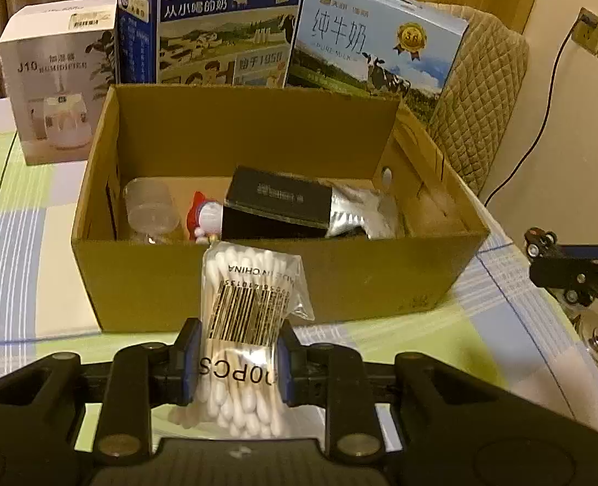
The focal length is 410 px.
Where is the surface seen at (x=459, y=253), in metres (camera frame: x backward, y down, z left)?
(-0.339, 0.010, -0.141)

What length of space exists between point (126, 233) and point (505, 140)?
3.324 feet

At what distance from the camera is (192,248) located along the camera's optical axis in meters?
0.258

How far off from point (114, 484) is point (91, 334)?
32.2cm

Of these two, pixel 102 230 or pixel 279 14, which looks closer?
pixel 102 230

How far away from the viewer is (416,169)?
17.10 inches

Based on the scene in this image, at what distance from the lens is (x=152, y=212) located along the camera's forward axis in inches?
16.79

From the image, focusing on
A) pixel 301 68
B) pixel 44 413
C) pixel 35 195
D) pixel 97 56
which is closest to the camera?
pixel 44 413

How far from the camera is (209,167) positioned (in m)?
0.474

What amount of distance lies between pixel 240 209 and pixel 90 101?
0.864 feet

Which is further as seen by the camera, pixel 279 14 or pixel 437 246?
pixel 279 14

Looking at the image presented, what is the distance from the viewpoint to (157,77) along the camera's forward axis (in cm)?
40.5

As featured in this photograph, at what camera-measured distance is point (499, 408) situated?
6.9cm

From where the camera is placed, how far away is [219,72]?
464 mm

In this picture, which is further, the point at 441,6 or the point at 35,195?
the point at 441,6

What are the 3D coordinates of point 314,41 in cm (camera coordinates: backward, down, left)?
(-61.7, -32.9, -3.4)

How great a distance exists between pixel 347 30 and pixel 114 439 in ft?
2.123

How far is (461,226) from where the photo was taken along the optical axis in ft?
1.200

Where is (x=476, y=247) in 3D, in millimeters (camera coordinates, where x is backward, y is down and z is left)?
(-342, 5, -160)

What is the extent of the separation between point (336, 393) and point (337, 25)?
0.628 m

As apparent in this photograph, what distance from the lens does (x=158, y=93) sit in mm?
381

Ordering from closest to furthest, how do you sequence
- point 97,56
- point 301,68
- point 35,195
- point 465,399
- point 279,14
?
point 465,399 < point 97,56 < point 35,195 < point 279,14 < point 301,68

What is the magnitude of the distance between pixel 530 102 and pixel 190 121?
907 millimetres
